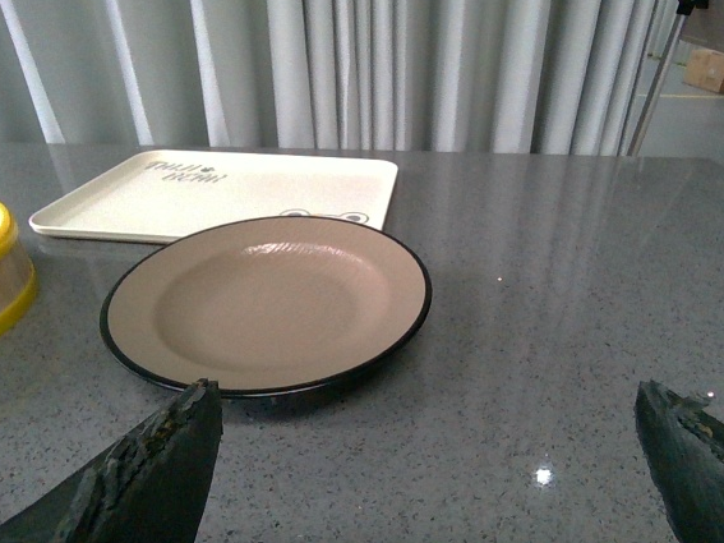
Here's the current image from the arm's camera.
> the depth at the plate seen at (270,304)? (in centimetres) Just the number.
39.4
> Estimate depth: the counter seen at (557,353). (in centimetres) Just the number.
36.4
> camera to the surface at (207,527) distance pls
(in centimetres) Just the number.
24.9
> Checking: how far is the plate seen at (270,304) from the counter seen at (557,353)? (in centimetres) Just the number.
21.8
> Check: the surface at (510,429) nearer than 70 centimeters to camera? Yes or no?
Yes
> Which one is closer up, the surface at (503,541) or the surface at (526,118)?
surface at (503,541)
> distance the surface at (207,527) and the surface at (340,267)
(in centimetres) Just the number.
22.3
> Is the surface at (561,257) less than 80 centimeters out from the lens? Yes or no?
Yes
